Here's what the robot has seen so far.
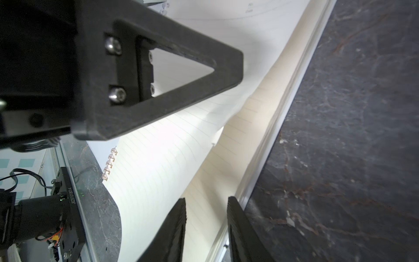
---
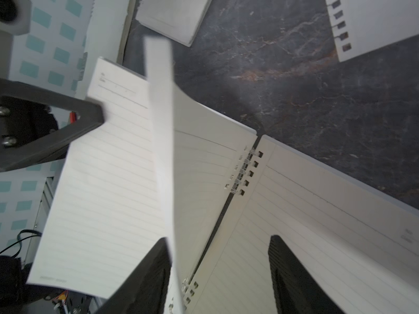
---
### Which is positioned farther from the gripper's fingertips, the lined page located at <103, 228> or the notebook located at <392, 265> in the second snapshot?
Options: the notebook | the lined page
the lined page

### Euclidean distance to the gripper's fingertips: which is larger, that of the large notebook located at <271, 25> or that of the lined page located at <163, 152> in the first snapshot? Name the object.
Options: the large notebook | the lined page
the large notebook

